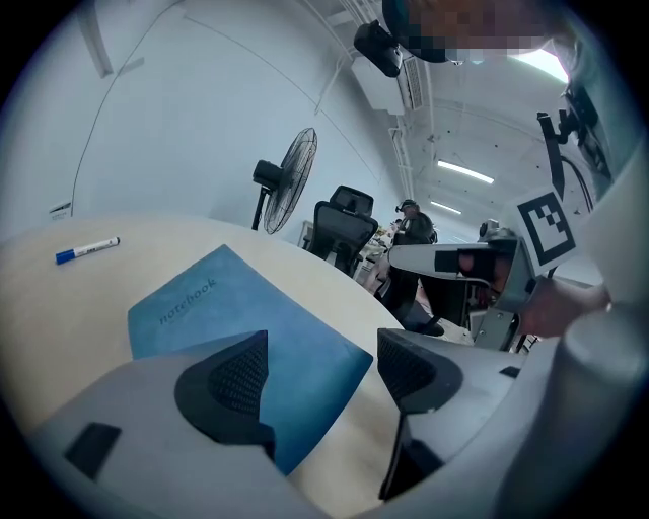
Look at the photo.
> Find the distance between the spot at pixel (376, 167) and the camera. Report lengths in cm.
~334.0 centimetres
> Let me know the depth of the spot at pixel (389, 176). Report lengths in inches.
~167.9 inches
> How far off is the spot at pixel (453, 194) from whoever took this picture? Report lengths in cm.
~407.6 centimetres
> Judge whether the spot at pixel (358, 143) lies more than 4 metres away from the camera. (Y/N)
N
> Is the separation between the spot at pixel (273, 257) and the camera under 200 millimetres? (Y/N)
N
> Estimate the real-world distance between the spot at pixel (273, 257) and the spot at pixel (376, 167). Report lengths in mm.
~3908 millimetres
